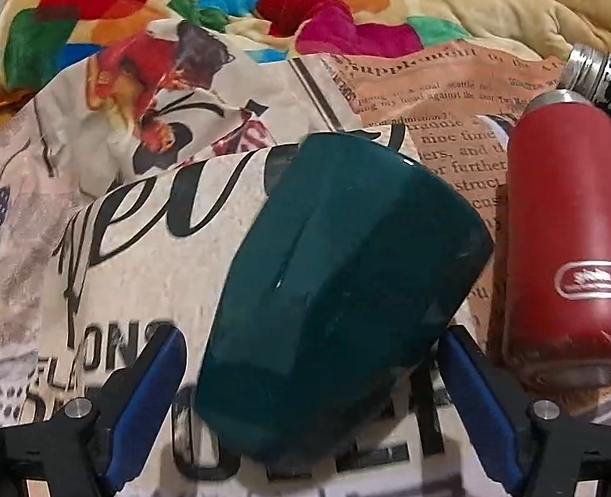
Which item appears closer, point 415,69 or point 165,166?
point 165,166

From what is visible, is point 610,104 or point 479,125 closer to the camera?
point 610,104

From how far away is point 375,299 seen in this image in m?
0.085

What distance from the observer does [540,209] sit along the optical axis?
0.383 feet

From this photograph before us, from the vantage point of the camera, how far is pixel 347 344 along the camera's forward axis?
3.40 inches

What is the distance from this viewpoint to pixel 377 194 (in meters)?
0.083

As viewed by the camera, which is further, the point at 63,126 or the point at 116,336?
the point at 63,126

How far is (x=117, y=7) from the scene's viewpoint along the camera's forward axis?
0.370 metres

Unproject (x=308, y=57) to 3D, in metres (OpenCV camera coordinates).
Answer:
(0.003, -0.193, 0.356)

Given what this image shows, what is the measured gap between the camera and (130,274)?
0.554 ft

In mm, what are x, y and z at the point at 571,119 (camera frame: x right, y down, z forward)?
(109, -51, 122)

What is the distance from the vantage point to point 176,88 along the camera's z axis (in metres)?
0.288

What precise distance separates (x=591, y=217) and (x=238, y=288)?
11.3cm

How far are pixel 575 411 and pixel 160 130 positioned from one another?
1.102ft

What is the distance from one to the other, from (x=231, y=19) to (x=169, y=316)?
0.491 m

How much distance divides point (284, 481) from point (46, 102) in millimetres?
457

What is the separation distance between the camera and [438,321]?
9.4 centimetres
